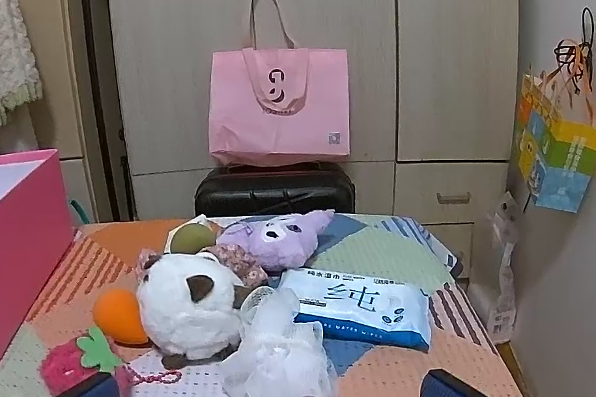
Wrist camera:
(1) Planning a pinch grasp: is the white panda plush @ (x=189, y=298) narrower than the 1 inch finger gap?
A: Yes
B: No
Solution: B
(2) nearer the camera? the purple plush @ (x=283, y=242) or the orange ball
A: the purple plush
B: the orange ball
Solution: B
